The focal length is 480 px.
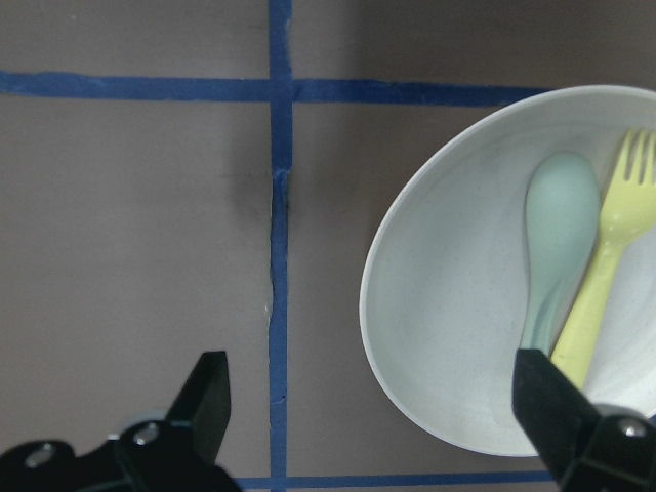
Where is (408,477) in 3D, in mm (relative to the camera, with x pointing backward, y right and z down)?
(-306, 46, 149)

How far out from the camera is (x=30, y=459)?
90 mm

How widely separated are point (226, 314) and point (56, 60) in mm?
139

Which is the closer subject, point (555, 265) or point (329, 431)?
point (555, 265)

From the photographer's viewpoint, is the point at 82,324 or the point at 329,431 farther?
the point at 329,431

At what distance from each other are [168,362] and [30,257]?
8.7 centimetres

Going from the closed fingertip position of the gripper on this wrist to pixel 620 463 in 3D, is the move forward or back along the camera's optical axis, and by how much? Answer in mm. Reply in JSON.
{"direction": "back", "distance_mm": 72}

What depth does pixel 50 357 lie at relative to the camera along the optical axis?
25.6cm

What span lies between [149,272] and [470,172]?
16.7cm

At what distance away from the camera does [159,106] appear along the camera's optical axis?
0.212 metres

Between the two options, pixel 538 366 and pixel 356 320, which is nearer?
pixel 538 366

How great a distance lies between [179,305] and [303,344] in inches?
2.72

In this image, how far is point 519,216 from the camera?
9.60 inches

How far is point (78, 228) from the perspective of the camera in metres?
0.231

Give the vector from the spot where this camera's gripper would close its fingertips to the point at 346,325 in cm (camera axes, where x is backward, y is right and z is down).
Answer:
(-10.1, -0.6, 0.5)

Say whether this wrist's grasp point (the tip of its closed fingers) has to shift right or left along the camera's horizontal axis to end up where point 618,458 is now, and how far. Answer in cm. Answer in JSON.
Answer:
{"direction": "right", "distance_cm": 4.1}

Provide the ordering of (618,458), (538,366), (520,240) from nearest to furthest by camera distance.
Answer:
(618,458)
(538,366)
(520,240)

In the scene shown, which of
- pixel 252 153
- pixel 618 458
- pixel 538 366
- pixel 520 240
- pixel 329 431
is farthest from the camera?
pixel 329 431

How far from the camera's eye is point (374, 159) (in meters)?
0.227

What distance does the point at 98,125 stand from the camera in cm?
21.4

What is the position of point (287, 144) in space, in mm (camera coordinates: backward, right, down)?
(-222, -23, -47)

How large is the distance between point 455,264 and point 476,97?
8.3 centimetres

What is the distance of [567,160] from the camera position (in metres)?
0.231

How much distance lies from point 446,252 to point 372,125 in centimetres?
7.5

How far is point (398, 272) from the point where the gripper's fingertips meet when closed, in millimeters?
84

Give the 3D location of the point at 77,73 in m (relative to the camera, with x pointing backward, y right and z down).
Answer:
(-0.205, -0.111, -0.074)

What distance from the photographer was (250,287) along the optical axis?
0.813ft
